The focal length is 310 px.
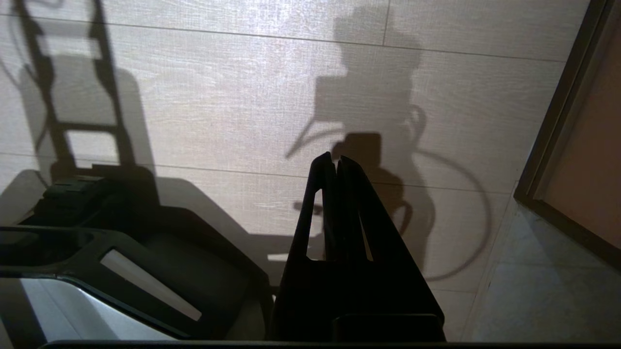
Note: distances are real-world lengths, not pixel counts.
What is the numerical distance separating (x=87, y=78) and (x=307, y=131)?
0.319m

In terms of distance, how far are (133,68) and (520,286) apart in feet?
2.385

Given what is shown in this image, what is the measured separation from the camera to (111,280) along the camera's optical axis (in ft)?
0.938

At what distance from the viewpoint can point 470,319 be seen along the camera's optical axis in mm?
592

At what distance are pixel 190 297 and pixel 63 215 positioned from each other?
19.6 centimetres

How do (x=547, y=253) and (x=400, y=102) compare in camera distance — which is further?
(x=547, y=253)

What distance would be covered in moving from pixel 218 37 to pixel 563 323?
0.786m

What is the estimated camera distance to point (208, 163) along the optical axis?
1.592 feet

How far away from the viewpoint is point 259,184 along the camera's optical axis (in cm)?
49.6

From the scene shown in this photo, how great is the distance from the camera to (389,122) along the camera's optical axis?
0.455m

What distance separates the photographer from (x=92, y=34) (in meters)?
0.417

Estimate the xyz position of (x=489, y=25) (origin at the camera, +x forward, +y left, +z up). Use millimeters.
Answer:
(405, -229, 196)

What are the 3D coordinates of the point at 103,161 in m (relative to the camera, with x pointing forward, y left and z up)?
(0.486, 0.326, 0.024)

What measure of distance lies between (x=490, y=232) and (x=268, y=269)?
1.256 ft

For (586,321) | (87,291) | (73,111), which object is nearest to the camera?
(87,291)

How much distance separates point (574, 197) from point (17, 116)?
0.787m

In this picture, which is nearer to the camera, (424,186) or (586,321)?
(424,186)

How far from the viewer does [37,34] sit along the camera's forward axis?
0.418 m

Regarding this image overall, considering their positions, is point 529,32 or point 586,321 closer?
point 529,32

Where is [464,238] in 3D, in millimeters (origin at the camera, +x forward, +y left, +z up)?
(525, -253, -103)

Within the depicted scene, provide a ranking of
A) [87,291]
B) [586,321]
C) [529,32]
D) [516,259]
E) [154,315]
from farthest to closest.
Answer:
[586,321]
[516,259]
[529,32]
[154,315]
[87,291]

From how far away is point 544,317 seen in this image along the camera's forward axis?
59.3cm

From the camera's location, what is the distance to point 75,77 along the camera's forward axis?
43.9 cm
